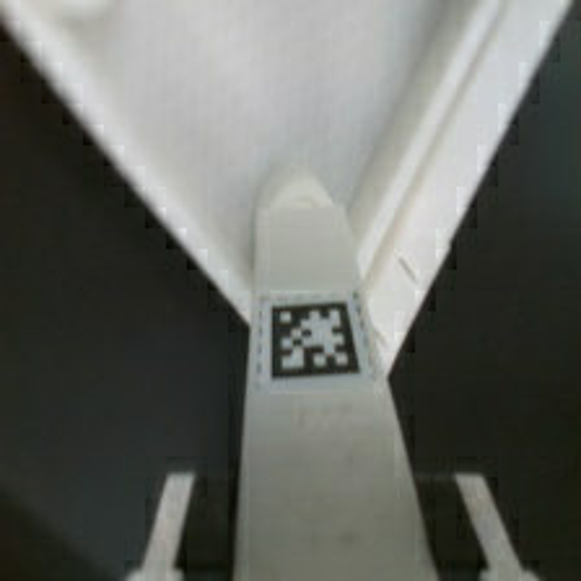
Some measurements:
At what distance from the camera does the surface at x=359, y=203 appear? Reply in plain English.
7.5 inches or so.
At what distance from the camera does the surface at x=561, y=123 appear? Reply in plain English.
8.2 inches or so.
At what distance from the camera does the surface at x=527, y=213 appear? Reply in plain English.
8.4 inches or so.
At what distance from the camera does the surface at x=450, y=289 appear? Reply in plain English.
8.4 inches or so.
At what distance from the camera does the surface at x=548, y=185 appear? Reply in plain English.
8.4 inches or so.
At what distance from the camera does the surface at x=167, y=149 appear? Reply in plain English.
6.7 inches or so.
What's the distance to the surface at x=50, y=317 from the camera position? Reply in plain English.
6.9 inches, roughly.
